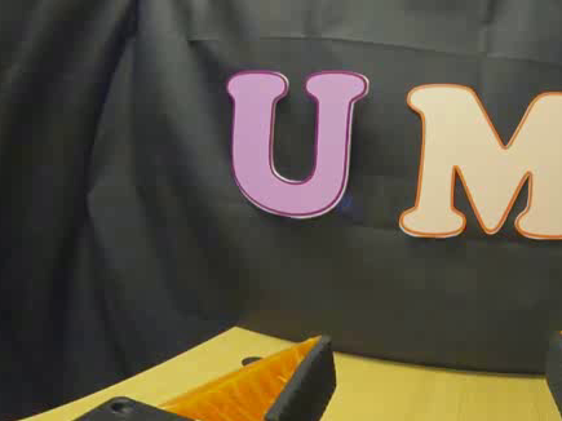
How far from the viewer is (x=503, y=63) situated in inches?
22.07

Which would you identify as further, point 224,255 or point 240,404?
point 224,255

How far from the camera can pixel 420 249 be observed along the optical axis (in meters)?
0.675

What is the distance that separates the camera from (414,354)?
0.718 meters

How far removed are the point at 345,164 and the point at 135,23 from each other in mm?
646

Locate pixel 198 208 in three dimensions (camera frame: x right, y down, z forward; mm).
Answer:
(-175, -1, 857)

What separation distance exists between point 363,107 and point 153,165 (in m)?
0.495

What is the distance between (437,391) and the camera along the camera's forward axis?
0.634m

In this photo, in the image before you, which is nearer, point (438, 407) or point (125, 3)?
point (438, 407)

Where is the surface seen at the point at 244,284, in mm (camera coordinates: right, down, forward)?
(-82, 171, 848)

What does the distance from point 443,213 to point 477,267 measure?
126 mm

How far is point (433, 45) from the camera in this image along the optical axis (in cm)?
60.0

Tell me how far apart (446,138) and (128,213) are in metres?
0.716

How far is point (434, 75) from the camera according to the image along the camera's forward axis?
60.9cm

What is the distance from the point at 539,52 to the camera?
0.529 m

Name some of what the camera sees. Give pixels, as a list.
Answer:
- black cloth wall (5, 142)

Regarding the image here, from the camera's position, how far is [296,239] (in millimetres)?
771

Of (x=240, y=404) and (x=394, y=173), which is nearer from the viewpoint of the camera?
(x=240, y=404)
